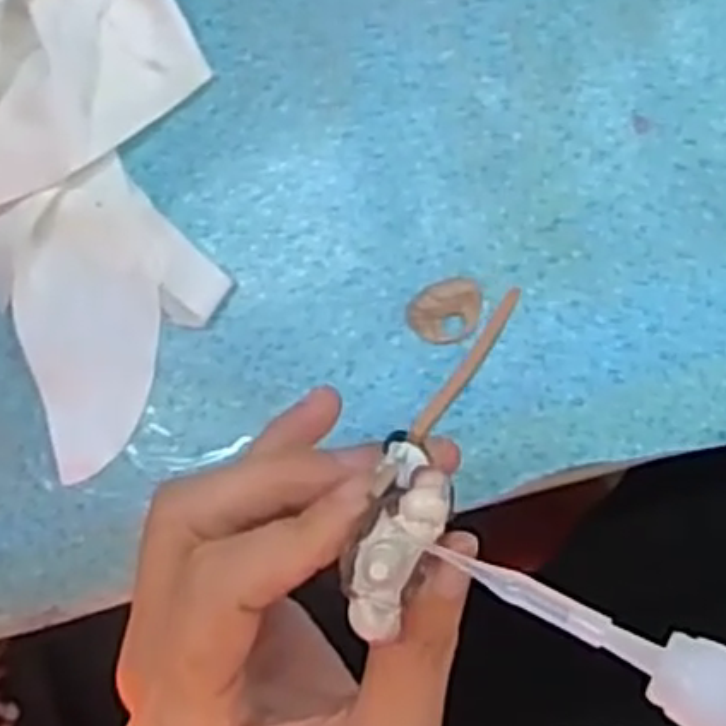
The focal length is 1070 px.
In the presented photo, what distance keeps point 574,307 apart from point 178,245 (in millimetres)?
130

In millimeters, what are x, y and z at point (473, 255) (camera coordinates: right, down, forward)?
(37, -35, 349)

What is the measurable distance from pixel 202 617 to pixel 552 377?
165mm

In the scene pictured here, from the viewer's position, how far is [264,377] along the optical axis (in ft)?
1.160

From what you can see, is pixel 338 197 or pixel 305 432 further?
pixel 338 197

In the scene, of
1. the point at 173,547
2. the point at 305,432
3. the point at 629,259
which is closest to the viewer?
the point at 173,547

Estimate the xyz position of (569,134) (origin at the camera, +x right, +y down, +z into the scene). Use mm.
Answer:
(69, -76, 348)

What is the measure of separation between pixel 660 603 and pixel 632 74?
1.095ft

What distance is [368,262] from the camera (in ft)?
1.154

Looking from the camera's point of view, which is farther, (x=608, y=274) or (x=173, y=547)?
(x=608, y=274)

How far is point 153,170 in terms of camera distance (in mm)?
356

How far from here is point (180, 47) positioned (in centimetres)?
34.9

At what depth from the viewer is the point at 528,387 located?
349mm

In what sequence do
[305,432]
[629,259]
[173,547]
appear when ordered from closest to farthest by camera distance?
1. [173,547]
2. [305,432]
3. [629,259]

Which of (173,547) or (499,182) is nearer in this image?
(173,547)

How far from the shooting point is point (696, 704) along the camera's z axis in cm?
18.2

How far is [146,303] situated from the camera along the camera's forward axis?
0.350 m

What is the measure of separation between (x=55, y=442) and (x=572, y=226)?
0.182 metres

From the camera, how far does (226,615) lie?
0.222m

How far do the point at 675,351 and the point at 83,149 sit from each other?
0.660 ft

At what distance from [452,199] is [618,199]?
0.055 metres

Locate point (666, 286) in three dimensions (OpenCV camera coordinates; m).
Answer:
(0.101, -0.025, 0.348)

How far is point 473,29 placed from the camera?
351 millimetres
